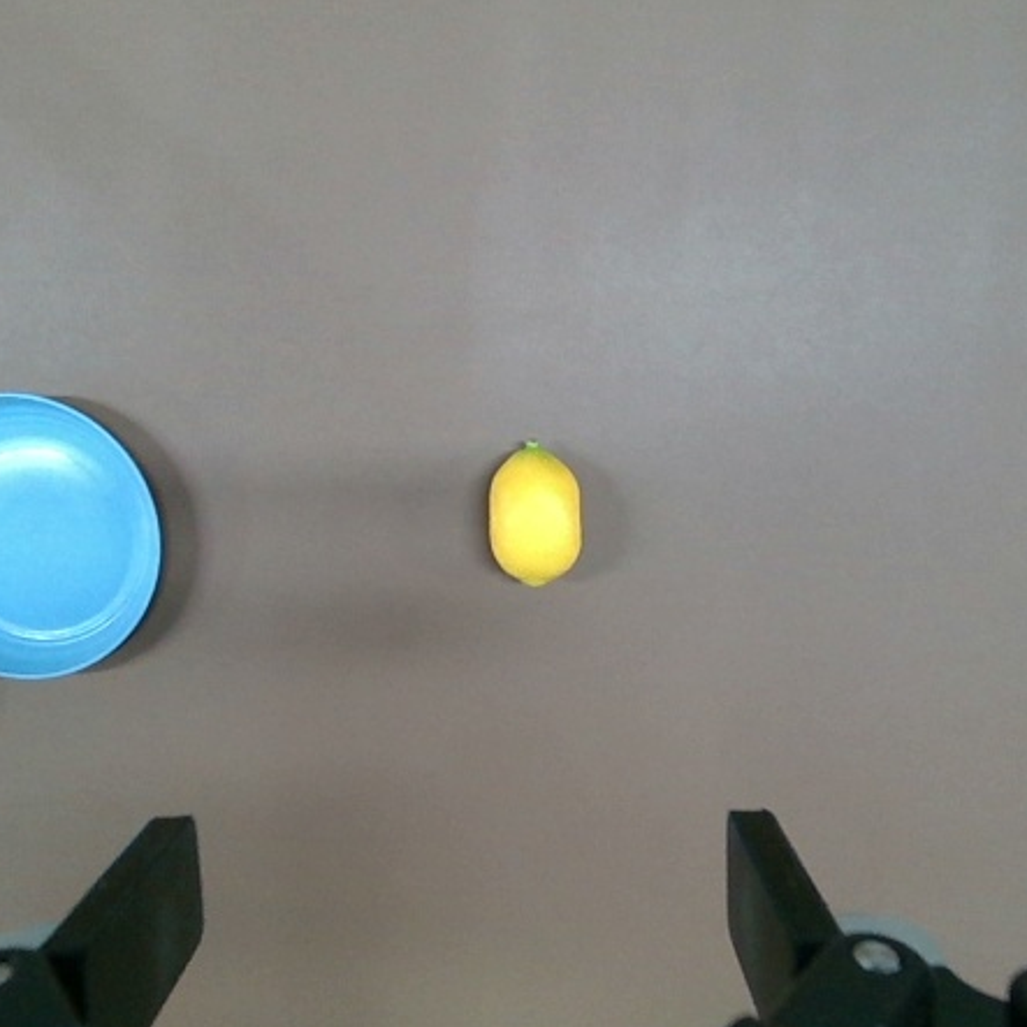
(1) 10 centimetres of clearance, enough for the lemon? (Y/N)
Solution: Y
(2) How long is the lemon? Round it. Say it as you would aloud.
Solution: nine centimetres
